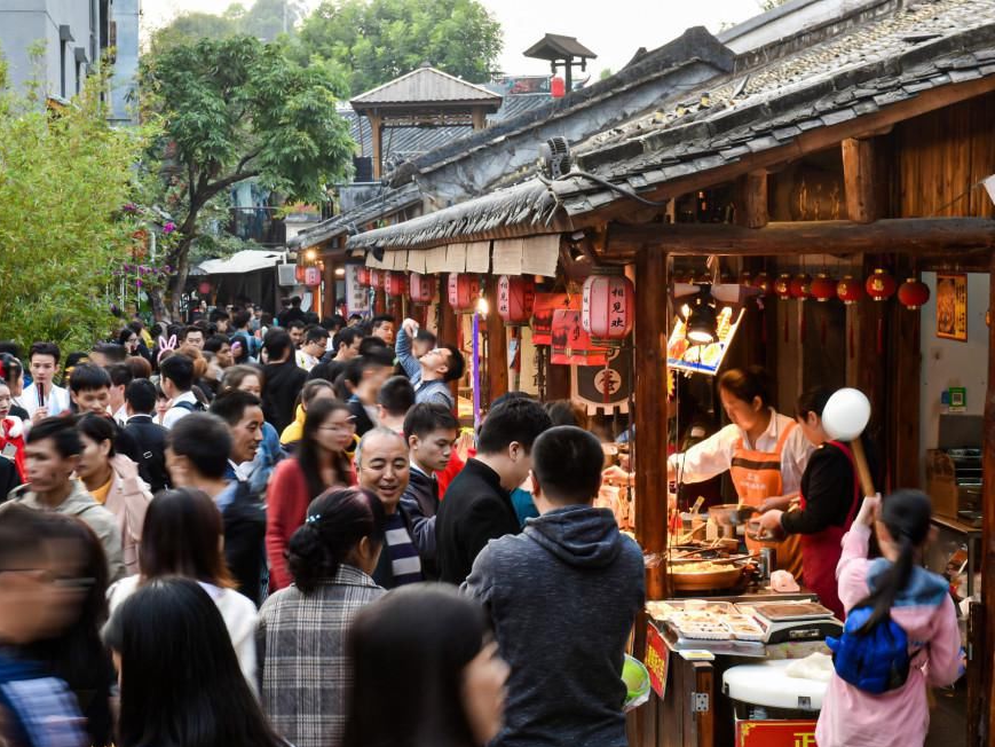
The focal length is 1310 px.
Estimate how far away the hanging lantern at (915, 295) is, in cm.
955.5
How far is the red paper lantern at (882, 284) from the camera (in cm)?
973.4
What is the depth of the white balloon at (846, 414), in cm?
724.2
